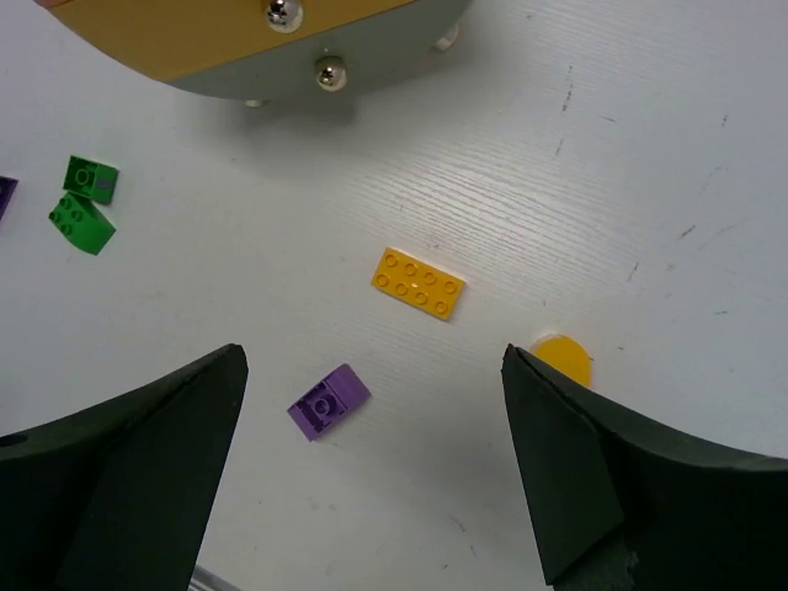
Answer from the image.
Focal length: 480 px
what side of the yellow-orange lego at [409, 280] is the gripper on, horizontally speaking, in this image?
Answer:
Left
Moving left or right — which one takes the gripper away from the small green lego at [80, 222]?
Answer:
Right
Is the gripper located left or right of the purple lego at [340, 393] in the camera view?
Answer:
Right
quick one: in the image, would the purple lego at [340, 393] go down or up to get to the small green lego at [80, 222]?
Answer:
Up
